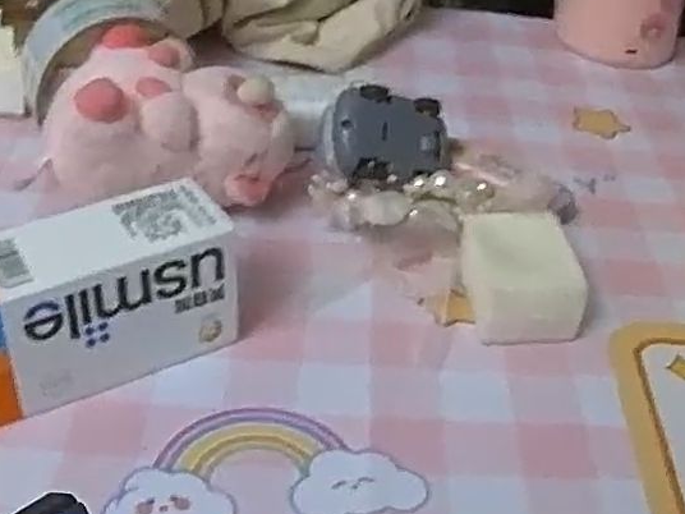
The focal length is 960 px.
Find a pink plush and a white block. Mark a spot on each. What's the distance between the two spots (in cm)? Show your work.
Pink plush: at (132, 116), depth ~ 37.2 cm
White block: at (522, 271), depth ~ 36.9 cm
Offset in the image plane ~ 16.8 cm
Depth offset = 37.2 - 36.9 = 0.3 cm
Distance = sqrt(offset in the image plane**2 + depth offset**2) = sqrt(16.8**2 + 0.3**2) = 16.8 cm
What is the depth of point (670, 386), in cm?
36.4
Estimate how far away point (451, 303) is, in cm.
39.2
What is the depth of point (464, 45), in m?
0.61
